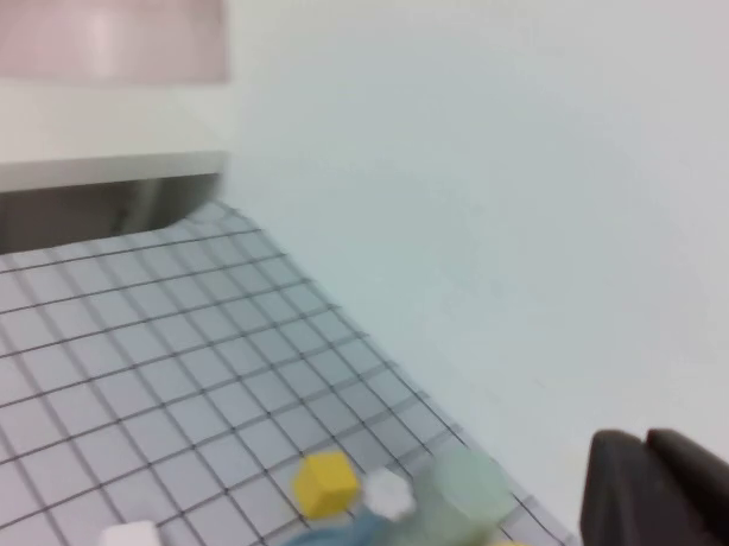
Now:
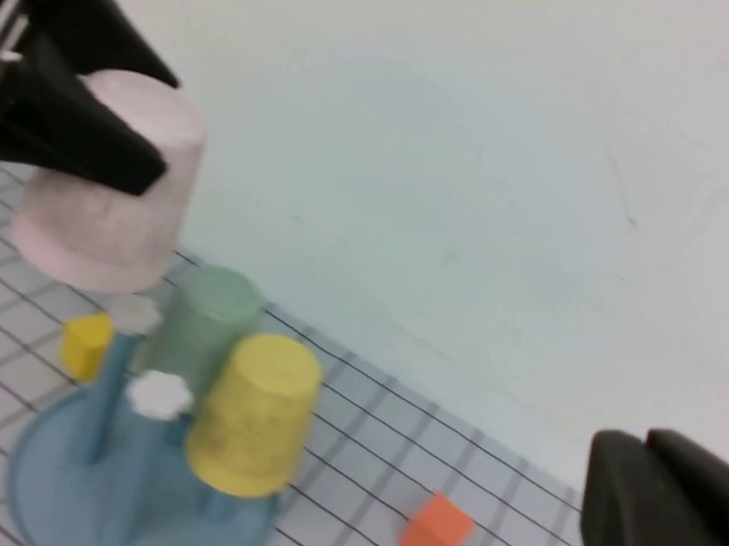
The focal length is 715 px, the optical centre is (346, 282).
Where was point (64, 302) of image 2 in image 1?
[302, 426]
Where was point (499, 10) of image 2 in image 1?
out of view
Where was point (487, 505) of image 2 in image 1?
out of view
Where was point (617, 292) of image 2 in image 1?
out of view
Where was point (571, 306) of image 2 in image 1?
out of view
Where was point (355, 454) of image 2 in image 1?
out of view
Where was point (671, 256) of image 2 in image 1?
out of view
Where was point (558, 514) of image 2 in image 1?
out of view
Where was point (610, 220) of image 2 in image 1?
out of view
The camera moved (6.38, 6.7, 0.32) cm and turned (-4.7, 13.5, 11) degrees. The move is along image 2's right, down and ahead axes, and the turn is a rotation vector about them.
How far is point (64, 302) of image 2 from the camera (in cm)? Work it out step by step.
Same point in image 1: (302, 426)
Lens distortion: small
With the camera's turn undone = (302, 426) rotated by (4.7, -13.5, -11) degrees = (154, 393)
Parallax in y = 393 - 302 = 91 px
Pixels from centre = 393 - 282 = 111 px
Depth = (focal length * move down - pixels from centre * move ahead) / parallax = (715 * 6.7 - 111 * 0.32) / 91 = (4790.5 - 35.52) / 91 = 4754.98 / 91 = 52.3 cm
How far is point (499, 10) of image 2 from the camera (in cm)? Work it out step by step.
Same point in image 1: out of view, so can't triangulate
Depth ~ 46.1 cm
